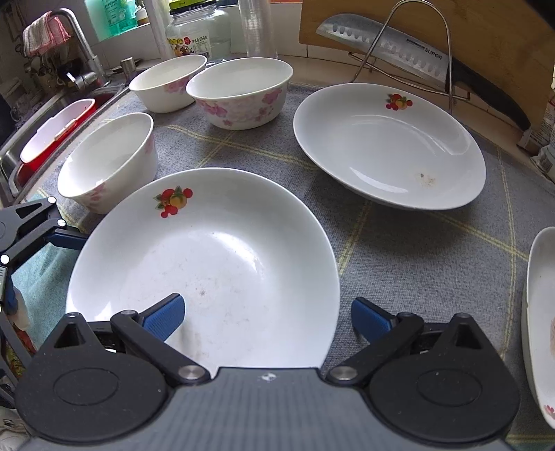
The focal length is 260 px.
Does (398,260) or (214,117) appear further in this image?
(214,117)

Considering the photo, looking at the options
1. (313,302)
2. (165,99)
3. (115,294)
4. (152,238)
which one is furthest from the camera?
(165,99)

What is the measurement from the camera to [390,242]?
17.0 centimetres

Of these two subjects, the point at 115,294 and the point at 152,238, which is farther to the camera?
the point at 152,238

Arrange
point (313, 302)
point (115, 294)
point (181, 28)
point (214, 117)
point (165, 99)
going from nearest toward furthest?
point (313, 302) < point (115, 294) < point (214, 117) < point (165, 99) < point (181, 28)

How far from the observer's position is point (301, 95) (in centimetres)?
28.3

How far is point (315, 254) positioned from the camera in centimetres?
14.2

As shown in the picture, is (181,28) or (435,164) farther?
(181,28)

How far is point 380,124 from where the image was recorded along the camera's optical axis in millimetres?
234

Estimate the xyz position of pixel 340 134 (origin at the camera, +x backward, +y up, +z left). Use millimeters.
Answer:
(-227, 99, -69)

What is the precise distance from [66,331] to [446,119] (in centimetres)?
33.1

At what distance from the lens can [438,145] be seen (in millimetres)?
208

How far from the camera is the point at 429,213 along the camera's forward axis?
0.586 ft

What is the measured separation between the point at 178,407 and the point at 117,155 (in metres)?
0.26

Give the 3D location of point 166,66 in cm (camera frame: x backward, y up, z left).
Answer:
(-30.0, 25.4, 15.2)

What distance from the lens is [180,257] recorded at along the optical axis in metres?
0.17

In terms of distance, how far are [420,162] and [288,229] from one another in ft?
0.50

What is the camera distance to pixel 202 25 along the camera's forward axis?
299 mm

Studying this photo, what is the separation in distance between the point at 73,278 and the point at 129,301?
1.85 inches

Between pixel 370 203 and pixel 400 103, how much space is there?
5.76 inches

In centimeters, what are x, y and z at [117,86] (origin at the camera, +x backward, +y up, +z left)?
(-42.5, 33.4, 33.4)

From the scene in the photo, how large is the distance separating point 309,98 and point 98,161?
0.736ft

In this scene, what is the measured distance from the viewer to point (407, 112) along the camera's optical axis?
0.23m
